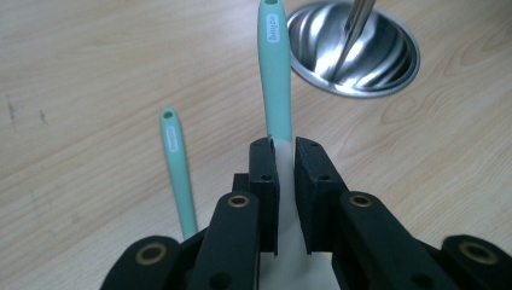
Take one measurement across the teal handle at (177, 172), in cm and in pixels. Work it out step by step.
Real size ≈ 1.4 cm
Opposite edges: (169, 174), (188, 171)
Apparent size = √((188 − 169)² + (174 − 171)²) = 19 px
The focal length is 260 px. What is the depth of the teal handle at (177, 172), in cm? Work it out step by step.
Distance = focal length × real size / apparent size = 260 × 1.4 / 19 = 19.2 cm
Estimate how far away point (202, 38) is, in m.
0.268
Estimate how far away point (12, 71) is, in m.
0.238
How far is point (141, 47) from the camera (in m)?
0.259
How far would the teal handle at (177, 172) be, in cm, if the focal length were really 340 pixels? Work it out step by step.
Distance = focal length × real size / apparent size = 340 × 1.4 / 19 = 25.1 cm
